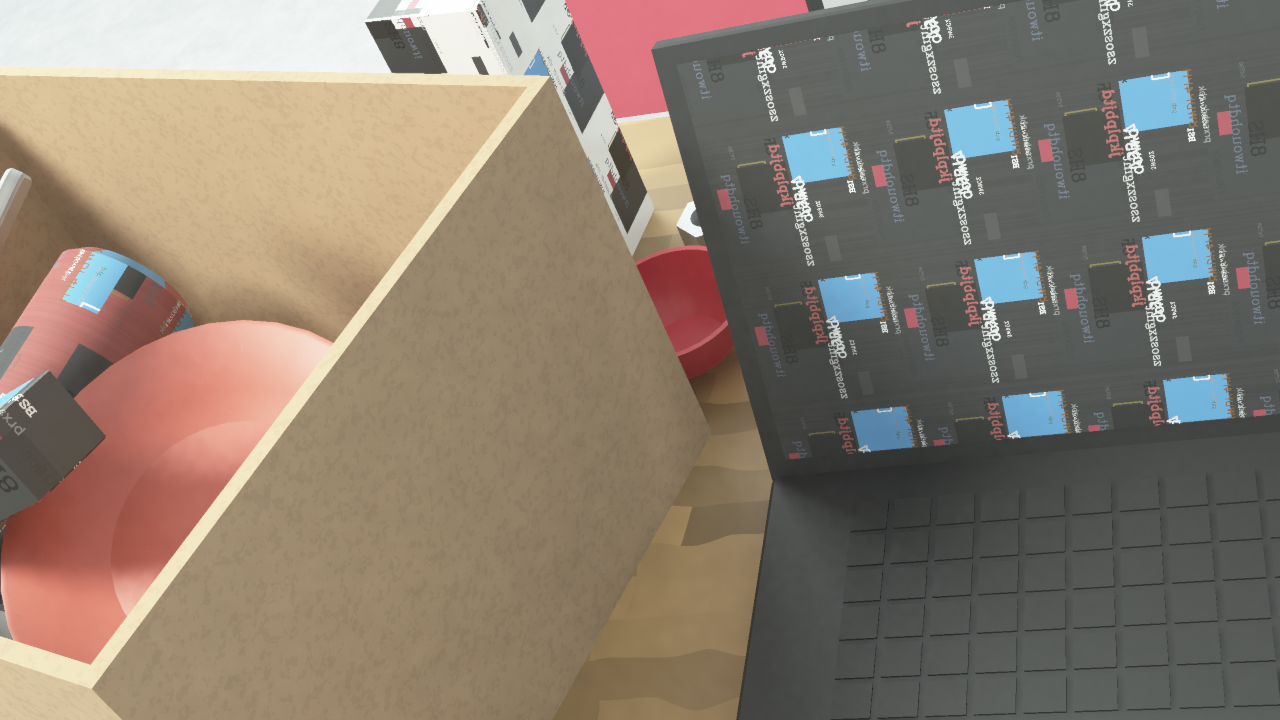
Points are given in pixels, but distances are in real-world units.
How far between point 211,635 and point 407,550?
9.8 cm

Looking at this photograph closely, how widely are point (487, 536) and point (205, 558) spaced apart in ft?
0.492

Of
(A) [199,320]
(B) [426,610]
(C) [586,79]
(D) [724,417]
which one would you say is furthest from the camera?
(A) [199,320]

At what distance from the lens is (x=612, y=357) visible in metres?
0.721

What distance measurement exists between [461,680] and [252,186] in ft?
0.963

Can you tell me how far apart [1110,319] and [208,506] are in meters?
0.406

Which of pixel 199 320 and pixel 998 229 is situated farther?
pixel 199 320

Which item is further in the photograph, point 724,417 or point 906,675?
point 724,417

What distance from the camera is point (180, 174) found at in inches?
32.89

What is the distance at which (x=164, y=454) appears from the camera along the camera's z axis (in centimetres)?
75.8

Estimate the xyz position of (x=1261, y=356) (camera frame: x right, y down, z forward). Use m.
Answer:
(0.252, -0.001, 0.660)

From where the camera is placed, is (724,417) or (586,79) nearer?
(724,417)

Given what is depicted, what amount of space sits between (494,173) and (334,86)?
123mm

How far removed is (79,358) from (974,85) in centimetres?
45.7

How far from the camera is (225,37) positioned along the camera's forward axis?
10.837ft

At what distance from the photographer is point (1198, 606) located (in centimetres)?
62.9

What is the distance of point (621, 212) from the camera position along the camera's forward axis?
0.910 metres

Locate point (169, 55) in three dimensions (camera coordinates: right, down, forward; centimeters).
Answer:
(-96.2, -62.3, 333.2)

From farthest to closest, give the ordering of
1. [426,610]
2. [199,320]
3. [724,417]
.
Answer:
[199,320], [724,417], [426,610]

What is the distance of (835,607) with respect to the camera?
688 millimetres

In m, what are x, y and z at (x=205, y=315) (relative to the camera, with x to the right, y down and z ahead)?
(-0.251, -0.026, 0.940)

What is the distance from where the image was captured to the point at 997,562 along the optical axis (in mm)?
675

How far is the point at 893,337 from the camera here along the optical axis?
699 millimetres
